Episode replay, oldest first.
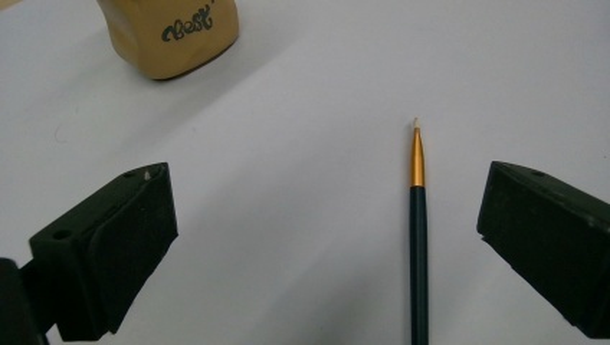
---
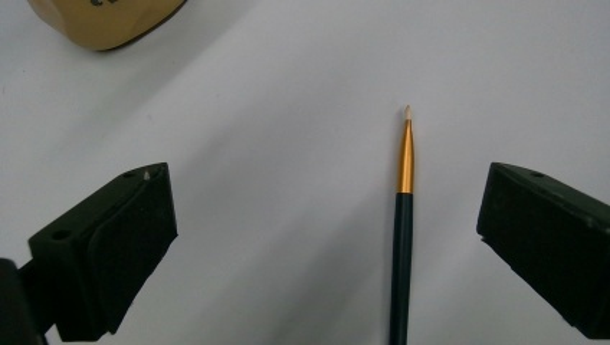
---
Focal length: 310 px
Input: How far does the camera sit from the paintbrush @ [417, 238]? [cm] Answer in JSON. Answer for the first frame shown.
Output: {"answer_cm": 14.3}
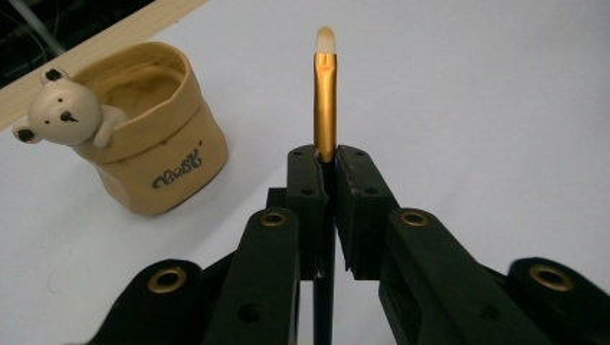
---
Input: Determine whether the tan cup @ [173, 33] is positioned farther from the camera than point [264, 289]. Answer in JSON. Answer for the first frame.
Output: {"answer": true}
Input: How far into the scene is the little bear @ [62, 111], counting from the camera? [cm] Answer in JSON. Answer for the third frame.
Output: {"answer_cm": 12.9}
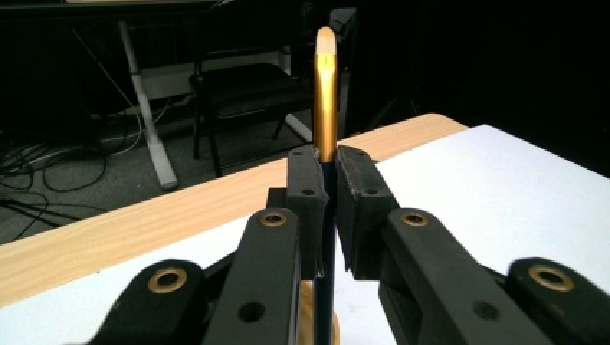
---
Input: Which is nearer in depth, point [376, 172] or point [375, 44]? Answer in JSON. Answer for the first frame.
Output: {"answer": "point [376, 172]"}
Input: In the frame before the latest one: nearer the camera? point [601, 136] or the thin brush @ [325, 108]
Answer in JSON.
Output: {"answer": "thin brush @ [325, 108]"}
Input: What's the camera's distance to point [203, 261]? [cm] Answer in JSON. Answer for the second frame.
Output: {"answer_cm": 13.7}
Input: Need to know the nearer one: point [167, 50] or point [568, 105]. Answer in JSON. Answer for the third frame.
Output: {"answer": "point [167, 50]"}
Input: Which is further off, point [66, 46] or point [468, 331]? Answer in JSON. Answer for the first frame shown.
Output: {"answer": "point [66, 46]"}
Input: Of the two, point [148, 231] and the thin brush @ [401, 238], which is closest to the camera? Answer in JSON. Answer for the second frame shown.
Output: {"answer": "point [148, 231]"}
